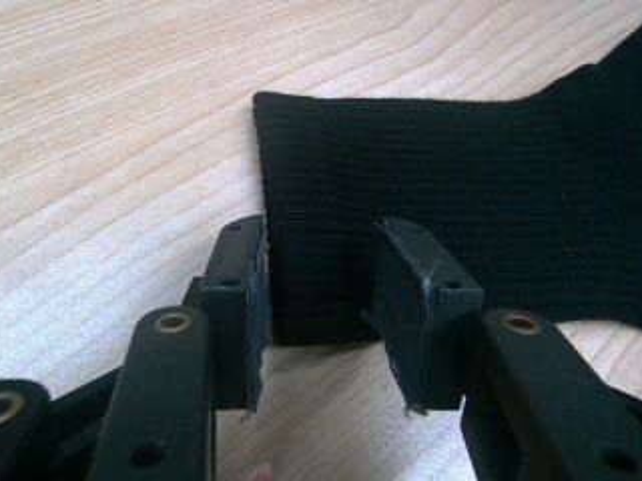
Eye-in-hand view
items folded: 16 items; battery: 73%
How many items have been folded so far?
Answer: 16 items.
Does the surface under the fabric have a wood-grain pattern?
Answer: Yes, it does.
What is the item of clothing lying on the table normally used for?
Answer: Covering and warming a foot.
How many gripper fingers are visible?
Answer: Two.
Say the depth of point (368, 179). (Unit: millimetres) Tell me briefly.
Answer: Looks like 115 mm.
